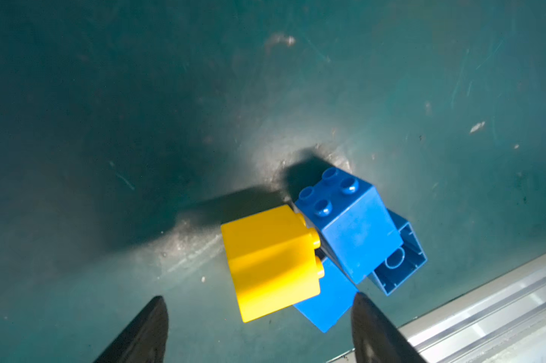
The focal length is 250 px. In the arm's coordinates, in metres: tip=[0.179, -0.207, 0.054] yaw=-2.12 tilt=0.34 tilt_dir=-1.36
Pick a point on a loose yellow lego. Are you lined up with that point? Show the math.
Loose yellow lego: at (269, 263)
Where the gripper would land: (246, 276)
Error right in the image ≈ 0.009 m
Error up in the image ≈ 0.004 m
Image right, in the arm's axes = (cos(yaw), sin(yaw)) = (cos(-2.12), sin(-2.12)) = (-0.522, -0.853)
Image up, in the arm's axes = (-sin(yaw), cos(yaw)) = (0.853, -0.522)
Move = error right × image right + error up × image up = 0.009 × (-0.522, -0.853) + 0.004 × (0.853, -0.522) = (-0.001, -0.010) m
New position = tip + move = (0.179, -0.207) + (-0.001, -0.010) = (0.178, -0.217) m
Distance to move = √((-0.001)² + (-0.010)²) = 0.010 m
Lined up (within 0.02 m)? 0.010 < 0.02, so yes
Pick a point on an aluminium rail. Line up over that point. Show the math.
Aluminium rail: at (489, 302)
Where the gripper would land: (246, 276)
Error right in the image ≈ 0.211 m
Error up in the image ≈ -0.086 m
Image right, in the arm's axes = (cos(yaw), sin(yaw)) = (cos(-2.12), sin(-2.12)) = (-0.522, -0.853)
Image up, in the arm's axes = (-sin(yaw), cos(yaw)) = (0.853, -0.522)
Move = error right × image right + error up × image up = 0.211 × (-0.522, -0.853) + (-0.086) × (0.853, -0.522) = (-0.183, -0.135) m
New position = tip + move = (0.179, -0.207) + (-0.183, -0.135) = (-0.004, -0.342) m
Distance to move = √((-0.183)² + (-0.135)²) = 0.227 m
Lined up already (within 0.02 m)? 0.227 ≥ 0.02, so no
